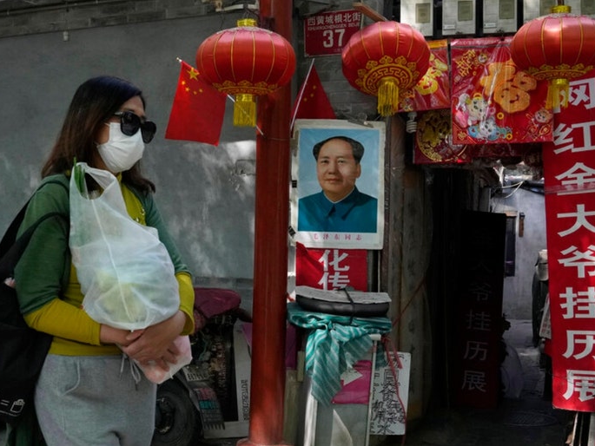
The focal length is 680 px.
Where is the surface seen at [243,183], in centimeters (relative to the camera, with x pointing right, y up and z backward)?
(-47, 35, -591)

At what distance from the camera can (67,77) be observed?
21.1 feet

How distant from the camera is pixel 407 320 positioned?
19.7ft

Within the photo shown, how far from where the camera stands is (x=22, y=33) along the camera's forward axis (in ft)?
21.5

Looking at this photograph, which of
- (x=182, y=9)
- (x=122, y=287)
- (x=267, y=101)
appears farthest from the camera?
(x=182, y=9)

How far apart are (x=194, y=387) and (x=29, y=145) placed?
299 cm

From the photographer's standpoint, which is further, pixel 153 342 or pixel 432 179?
pixel 432 179

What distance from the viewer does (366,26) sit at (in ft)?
16.8

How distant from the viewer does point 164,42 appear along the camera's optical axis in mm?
6059

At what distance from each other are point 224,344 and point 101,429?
12.1ft

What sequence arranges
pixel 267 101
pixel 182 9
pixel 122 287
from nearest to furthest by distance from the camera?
pixel 122 287
pixel 267 101
pixel 182 9

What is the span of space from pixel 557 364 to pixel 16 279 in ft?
14.5

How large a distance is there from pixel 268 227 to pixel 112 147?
281cm

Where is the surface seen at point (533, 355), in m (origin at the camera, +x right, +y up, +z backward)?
(3.69, -2.07, -10.82)

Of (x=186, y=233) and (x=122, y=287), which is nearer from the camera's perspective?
(x=122, y=287)

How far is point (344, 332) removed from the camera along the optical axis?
15.4ft

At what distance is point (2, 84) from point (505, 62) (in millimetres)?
4762

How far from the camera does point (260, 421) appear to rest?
4.87m

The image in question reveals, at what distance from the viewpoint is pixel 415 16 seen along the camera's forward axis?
5.46m

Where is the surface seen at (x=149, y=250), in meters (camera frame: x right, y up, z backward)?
(-0.42, -0.08, -1.90)

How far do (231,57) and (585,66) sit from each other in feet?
7.39

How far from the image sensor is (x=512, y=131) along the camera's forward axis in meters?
5.17

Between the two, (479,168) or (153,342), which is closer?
(153,342)
